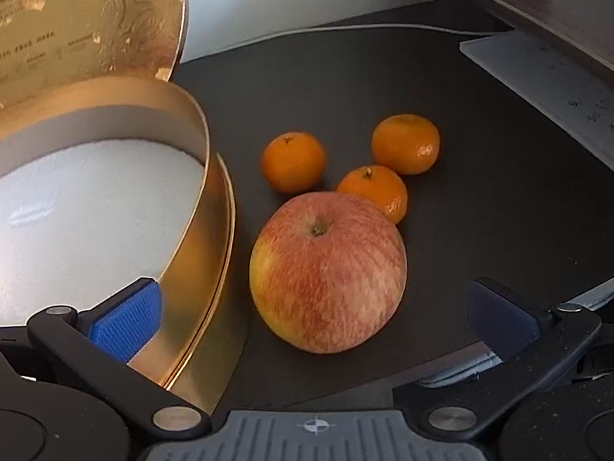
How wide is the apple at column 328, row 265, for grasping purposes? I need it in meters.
Roughly 0.077m.
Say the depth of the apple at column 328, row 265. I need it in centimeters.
20.2cm, roughly.
